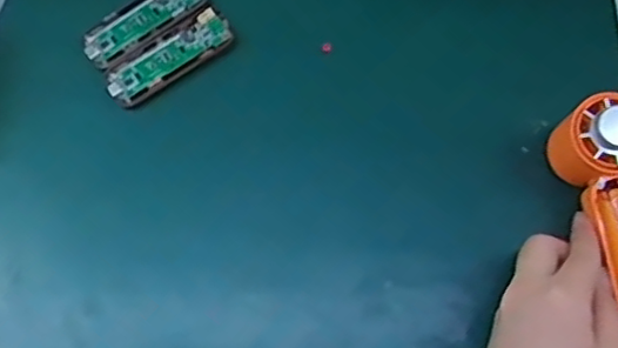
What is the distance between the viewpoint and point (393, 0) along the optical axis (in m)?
0.461

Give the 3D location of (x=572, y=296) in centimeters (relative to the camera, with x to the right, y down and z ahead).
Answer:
(12.4, 5.8, 33.6)

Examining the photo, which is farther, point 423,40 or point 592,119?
point 423,40

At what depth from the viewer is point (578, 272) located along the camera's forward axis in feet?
1.147

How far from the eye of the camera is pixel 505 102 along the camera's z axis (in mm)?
447

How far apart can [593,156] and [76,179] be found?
0.985ft

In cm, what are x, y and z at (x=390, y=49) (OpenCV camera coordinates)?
(5.1, -7.8, 45.4)

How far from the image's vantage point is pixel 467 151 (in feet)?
1.451

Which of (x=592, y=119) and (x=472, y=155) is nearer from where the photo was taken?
(x=592, y=119)

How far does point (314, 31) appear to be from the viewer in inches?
18.03

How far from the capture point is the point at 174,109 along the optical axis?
445mm

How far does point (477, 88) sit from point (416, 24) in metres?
0.056

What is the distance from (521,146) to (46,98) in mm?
291

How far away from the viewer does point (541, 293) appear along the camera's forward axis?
0.339m

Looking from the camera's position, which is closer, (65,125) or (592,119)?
(592,119)

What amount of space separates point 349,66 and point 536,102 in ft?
0.386

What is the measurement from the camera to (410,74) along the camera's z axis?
1.482ft

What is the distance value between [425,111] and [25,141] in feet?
0.807

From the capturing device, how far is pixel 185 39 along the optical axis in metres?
0.450

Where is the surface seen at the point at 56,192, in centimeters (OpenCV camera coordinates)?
(-15.4, 1.1, 44.2)

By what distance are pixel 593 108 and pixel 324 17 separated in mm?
173
